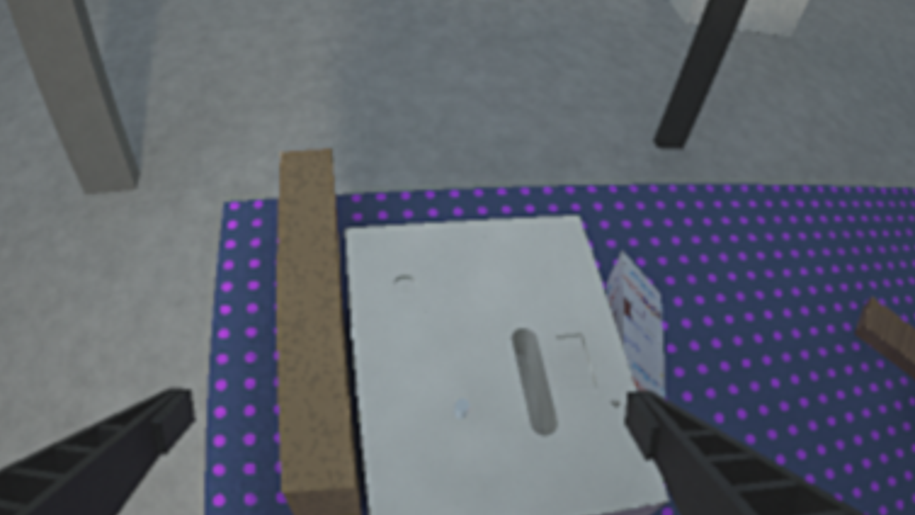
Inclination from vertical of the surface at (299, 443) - 90 degrees
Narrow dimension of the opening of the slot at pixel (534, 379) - 1.4 centimeters
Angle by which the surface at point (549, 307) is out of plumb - 90 degrees
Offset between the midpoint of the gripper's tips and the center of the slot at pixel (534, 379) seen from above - 10.6 centimeters
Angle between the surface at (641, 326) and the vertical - 46 degrees
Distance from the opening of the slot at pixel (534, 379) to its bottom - 2.6 centimeters
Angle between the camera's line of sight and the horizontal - 52 degrees
